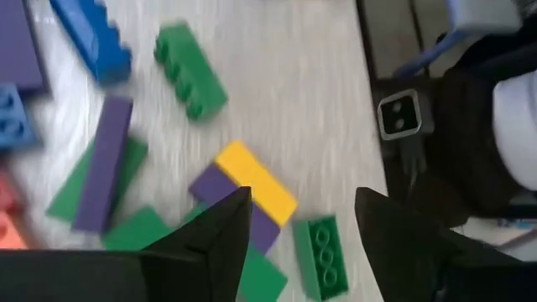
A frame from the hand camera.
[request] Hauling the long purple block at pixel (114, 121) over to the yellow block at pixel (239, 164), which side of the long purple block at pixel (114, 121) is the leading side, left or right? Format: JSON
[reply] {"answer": "right"}
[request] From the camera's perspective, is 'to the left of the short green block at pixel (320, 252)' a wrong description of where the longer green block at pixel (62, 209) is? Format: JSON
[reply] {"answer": "no"}
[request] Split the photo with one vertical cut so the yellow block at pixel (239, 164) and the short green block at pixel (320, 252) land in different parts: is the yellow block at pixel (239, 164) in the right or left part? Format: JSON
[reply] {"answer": "left"}
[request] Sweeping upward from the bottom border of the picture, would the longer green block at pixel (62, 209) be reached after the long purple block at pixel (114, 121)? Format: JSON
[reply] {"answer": "no"}
